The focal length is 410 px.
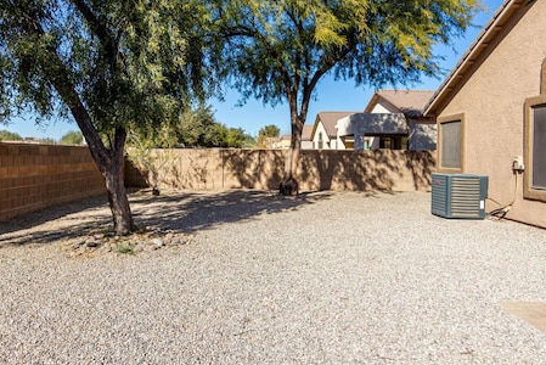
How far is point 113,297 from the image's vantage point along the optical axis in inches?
185

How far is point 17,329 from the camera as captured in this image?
12.6ft

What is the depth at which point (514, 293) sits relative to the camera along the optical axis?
4.95 meters

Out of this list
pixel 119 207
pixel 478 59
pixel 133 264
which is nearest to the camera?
pixel 133 264

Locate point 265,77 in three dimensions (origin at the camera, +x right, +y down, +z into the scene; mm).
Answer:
(-269, -3814, 14626)

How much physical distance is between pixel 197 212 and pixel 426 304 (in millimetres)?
7934

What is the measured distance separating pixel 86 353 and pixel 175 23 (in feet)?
16.3

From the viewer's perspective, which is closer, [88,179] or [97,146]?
[97,146]

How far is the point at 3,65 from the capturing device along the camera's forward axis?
5.58 meters

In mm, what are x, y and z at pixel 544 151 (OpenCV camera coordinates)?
(5458, -637, 8335)

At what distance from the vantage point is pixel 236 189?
718 inches

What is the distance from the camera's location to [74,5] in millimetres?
6434

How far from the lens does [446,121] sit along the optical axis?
12.0 meters

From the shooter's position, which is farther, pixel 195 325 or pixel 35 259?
pixel 35 259

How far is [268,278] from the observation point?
5485mm

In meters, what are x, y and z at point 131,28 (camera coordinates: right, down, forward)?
(-2.22, -2.42, 6.27)

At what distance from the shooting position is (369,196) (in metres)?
15.9

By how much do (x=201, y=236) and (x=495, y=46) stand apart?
26.8 ft

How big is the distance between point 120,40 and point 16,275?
3.77m

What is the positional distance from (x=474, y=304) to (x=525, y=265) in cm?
217

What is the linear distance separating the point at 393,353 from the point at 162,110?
498cm

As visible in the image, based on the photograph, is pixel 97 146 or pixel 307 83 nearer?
pixel 97 146

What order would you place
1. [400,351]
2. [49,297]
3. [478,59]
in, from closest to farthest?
[400,351] < [49,297] < [478,59]
